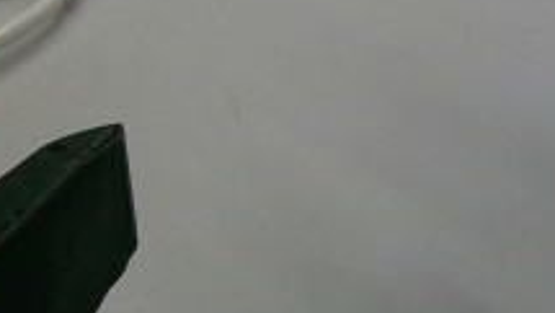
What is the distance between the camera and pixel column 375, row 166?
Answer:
~0.165m
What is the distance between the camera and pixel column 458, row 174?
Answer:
~0.158m
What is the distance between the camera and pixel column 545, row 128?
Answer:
~0.163m
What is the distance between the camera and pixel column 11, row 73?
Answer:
~0.215m
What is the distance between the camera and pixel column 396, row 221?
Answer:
~0.152m
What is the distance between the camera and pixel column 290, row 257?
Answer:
~0.151m
